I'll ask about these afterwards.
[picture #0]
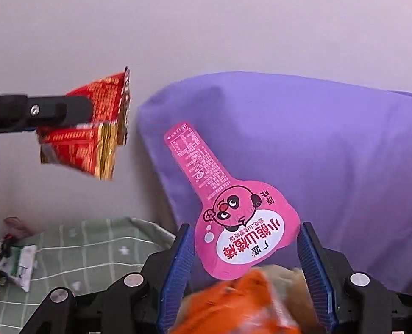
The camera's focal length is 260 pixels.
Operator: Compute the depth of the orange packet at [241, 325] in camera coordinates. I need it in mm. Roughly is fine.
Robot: 200 millimeters
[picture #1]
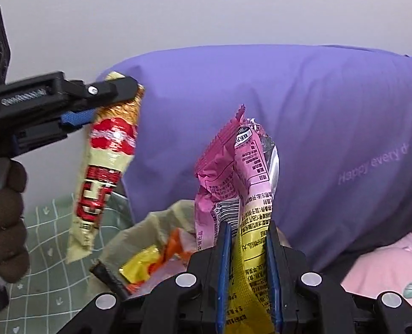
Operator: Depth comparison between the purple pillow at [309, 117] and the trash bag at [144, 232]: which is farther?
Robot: the purple pillow
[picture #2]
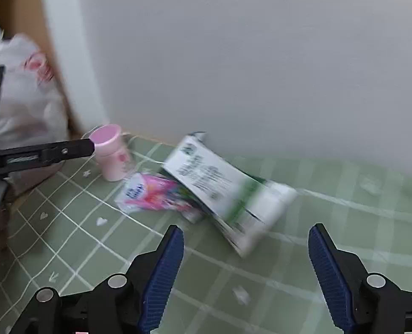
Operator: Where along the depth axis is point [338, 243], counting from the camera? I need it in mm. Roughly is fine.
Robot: 202 millimeters
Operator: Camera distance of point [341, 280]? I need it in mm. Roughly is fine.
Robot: 68 millimeters
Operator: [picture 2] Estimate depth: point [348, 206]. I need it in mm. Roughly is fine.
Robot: 213 millimeters
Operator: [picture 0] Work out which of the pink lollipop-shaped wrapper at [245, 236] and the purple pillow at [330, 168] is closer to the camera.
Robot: the pink lollipop-shaped wrapper
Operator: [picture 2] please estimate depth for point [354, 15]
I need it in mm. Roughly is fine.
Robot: 158 millimeters
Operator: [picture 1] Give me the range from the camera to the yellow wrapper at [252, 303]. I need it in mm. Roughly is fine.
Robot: 91 millimeters
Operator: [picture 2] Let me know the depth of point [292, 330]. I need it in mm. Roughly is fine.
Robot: 187 millimeters
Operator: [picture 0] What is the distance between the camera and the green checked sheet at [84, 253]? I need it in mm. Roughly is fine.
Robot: 371 millimeters
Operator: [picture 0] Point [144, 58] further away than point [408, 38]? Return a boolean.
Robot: false
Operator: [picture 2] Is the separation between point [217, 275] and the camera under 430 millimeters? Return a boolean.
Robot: true
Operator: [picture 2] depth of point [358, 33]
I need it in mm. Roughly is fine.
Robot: 166 millimeters
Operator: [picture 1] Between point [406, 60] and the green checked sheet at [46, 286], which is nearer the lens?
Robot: the green checked sheet at [46, 286]
